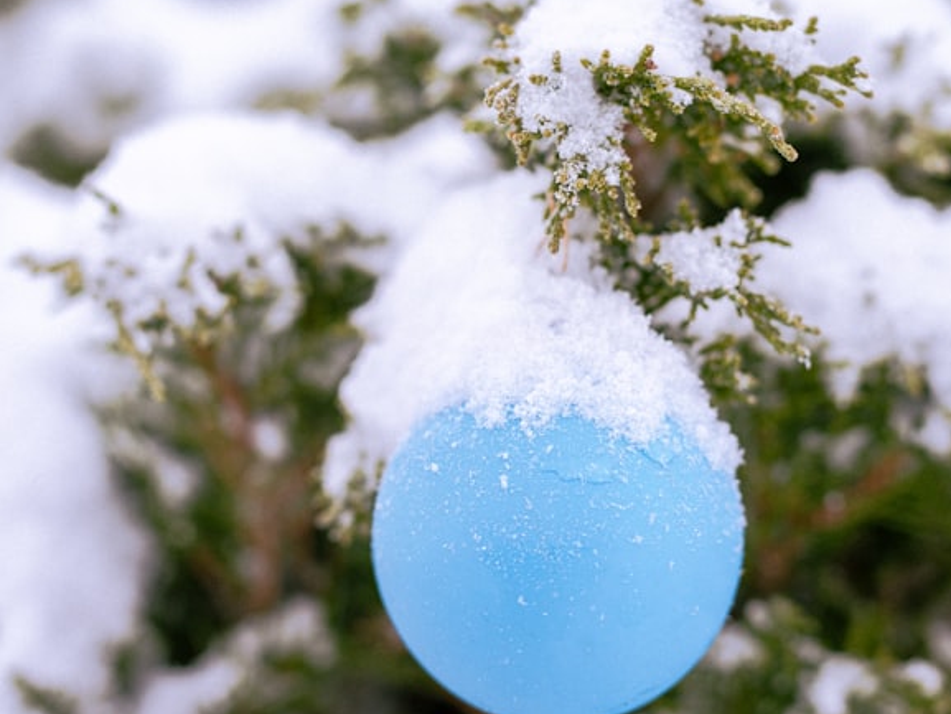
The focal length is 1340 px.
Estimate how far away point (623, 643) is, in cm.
25.4
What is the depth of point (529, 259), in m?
0.285
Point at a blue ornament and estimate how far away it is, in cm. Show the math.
Pixel: (556, 563)
Opposite edges: (371, 540), (734, 586)
Size in the image = √((734 − 371)² + (586 − 540)²) = 366 px
True size ≈ 6.9 cm
Distance from the camera = focal length × true size / size in the image = 1340 × 6.9 / 366 = 25.3 cm
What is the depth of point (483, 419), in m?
0.257
